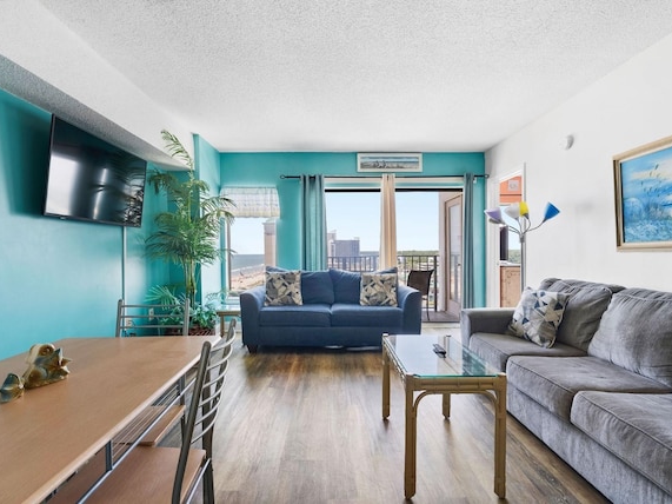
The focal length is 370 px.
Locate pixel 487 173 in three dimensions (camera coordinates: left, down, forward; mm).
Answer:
(-2214, -1137, 5256)

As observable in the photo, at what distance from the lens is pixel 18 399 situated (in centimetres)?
113

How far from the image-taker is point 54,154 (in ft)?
8.63

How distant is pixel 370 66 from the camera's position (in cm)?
284

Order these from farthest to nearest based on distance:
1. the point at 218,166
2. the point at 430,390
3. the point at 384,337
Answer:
1. the point at 218,166
2. the point at 384,337
3. the point at 430,390

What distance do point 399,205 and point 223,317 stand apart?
2.99 metres

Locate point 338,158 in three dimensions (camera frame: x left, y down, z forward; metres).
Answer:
(-0.04, -1.37, 5.37)

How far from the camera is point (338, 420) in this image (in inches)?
95.5

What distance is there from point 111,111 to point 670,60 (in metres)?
4.00

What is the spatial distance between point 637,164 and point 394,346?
7.28 feet

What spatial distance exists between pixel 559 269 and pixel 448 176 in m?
2.26

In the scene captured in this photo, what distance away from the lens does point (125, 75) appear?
3.07 metres

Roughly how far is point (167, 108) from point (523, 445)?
4.13 meters

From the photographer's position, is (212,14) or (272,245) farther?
(272,245)

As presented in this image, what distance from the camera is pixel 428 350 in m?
2.35

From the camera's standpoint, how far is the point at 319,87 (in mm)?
3228

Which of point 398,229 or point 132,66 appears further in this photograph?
point 398,229

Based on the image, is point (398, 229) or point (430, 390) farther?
point (398, 229)

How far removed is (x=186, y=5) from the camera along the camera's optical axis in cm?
218

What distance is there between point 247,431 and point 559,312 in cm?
237

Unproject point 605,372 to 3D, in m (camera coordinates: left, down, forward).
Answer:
(-1.54, 0.69, 2.03)

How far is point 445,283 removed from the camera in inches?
263

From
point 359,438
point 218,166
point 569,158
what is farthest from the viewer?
point 218,166
